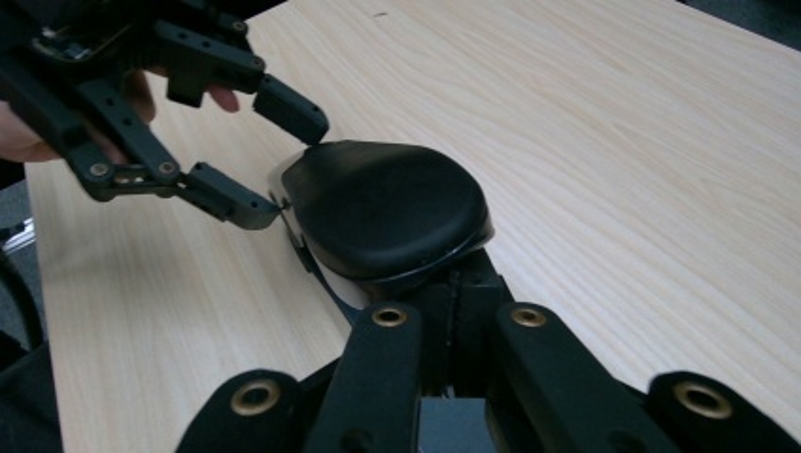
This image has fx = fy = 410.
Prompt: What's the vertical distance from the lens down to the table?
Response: 24.4 cm

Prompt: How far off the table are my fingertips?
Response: 14.6 cm

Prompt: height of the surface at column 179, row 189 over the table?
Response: 12.1 cm

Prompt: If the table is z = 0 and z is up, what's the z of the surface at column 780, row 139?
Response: 0.0 cm

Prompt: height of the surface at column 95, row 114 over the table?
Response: 14.7 cm

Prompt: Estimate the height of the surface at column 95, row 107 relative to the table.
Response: 15.0 cm

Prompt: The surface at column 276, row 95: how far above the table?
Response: 11.3 cm

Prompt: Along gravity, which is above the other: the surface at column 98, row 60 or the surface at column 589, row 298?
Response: The surface at column 98, row 60

